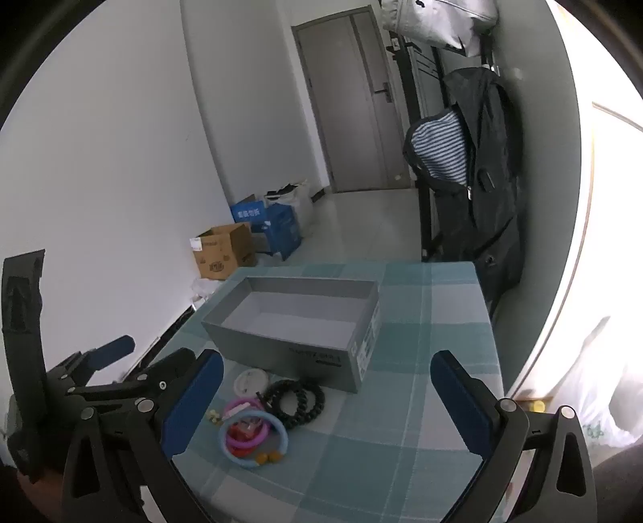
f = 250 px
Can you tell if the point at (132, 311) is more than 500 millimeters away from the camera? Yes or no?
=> yes
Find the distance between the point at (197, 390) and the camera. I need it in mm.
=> 74 millimeters
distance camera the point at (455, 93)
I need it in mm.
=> 279 millimeters
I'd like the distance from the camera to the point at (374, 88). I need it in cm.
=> 178.5 centimeters
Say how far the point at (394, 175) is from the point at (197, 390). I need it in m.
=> 2.526 meters
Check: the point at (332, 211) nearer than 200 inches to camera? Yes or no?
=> yes
